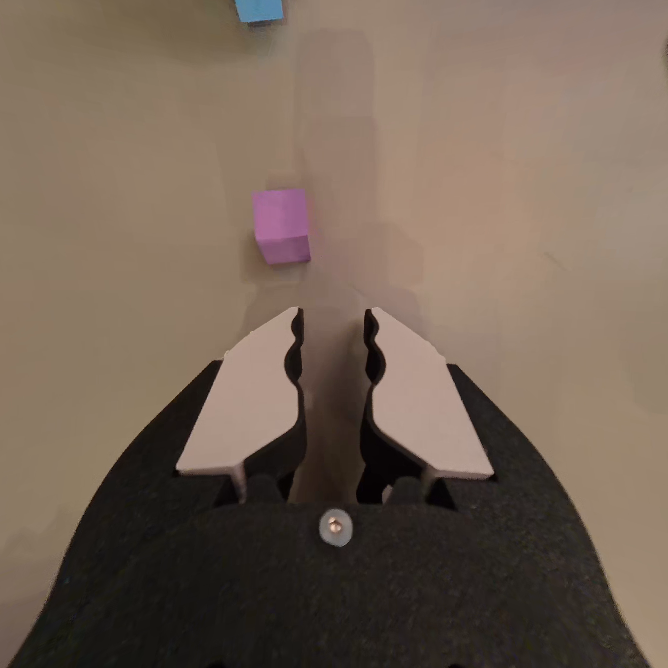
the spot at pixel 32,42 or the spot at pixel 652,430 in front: The spot at pixel 652,430.
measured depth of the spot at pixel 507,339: 153mm.
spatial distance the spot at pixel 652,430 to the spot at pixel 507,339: 86mm.
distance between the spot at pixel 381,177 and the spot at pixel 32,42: 231mm.
